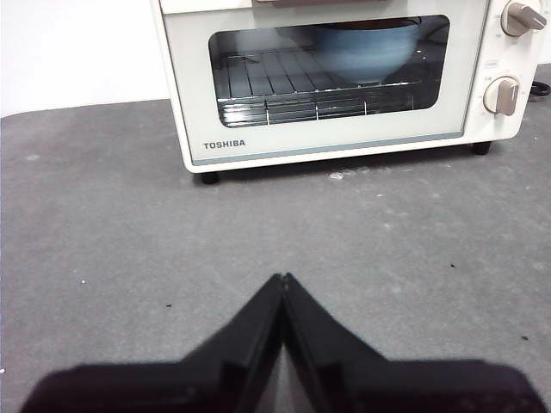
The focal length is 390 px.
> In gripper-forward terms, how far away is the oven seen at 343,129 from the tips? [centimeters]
29.6 centimeters
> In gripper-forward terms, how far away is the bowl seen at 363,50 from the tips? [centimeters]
28.0 centimeters
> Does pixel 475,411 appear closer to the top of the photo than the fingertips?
no
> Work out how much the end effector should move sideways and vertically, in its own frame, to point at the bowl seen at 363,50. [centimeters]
right 7.3 centimeters / up 8.0 centimeters
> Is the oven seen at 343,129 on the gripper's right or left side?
right
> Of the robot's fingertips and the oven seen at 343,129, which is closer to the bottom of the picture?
the robot's fingertips
